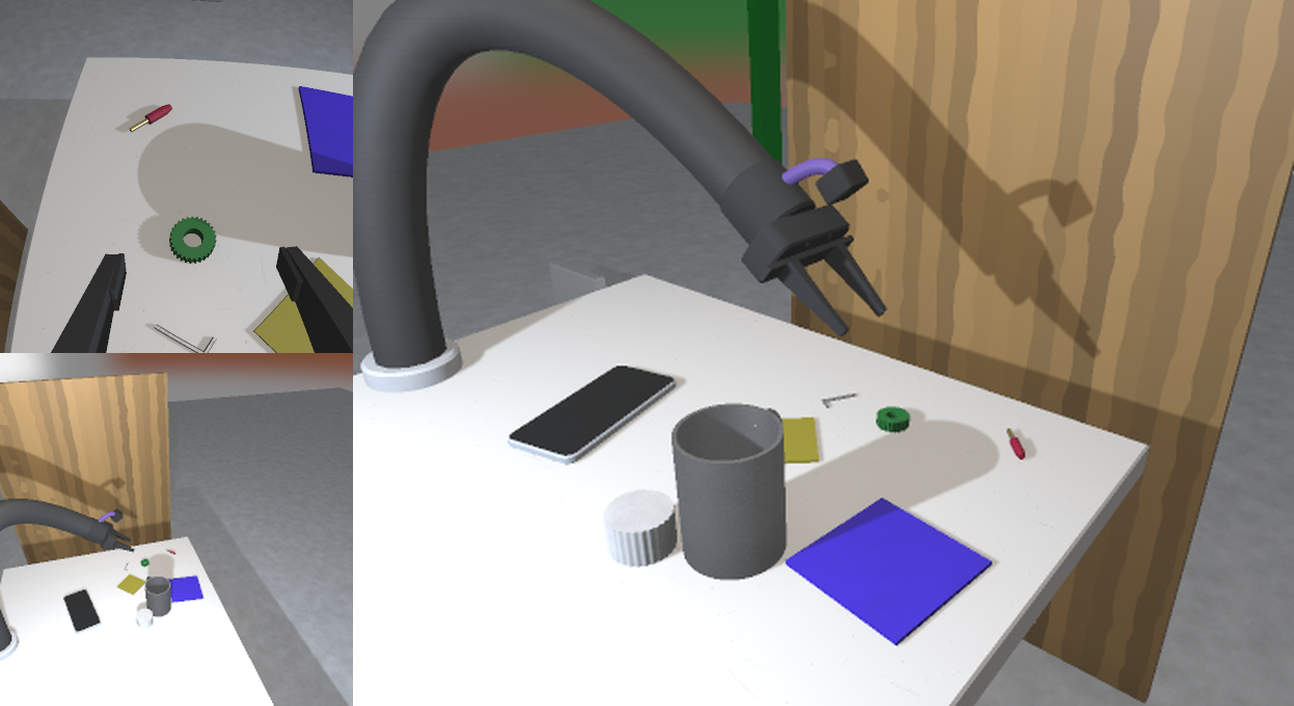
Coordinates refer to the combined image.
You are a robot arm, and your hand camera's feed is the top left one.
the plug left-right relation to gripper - Left.
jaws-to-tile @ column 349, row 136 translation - Right: 0.153 meters, up: 0.007 meters and forward: 0.154 meters.
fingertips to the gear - 0.092 meters.
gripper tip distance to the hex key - 0.091 meters.
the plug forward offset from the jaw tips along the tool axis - 0.159 meters.
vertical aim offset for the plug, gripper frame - Up: 0.021 meters.
